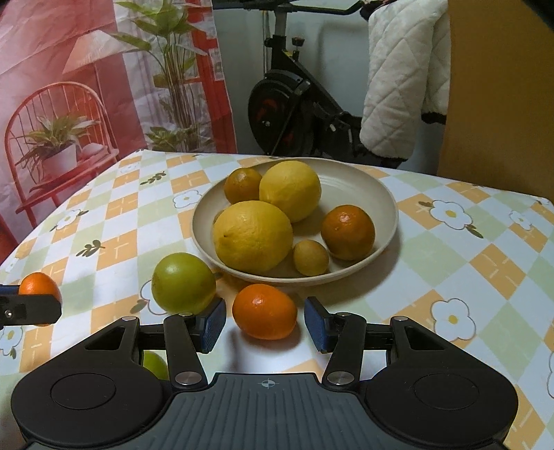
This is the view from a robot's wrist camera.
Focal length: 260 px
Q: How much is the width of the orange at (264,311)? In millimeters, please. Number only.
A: 42
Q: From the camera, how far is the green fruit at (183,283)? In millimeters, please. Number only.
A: 165
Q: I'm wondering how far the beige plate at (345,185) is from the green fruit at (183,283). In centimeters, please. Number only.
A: 20.8
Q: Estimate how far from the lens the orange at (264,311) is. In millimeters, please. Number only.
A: 152
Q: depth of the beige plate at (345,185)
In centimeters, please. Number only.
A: 28.2
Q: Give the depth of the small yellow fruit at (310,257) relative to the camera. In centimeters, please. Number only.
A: 18.6
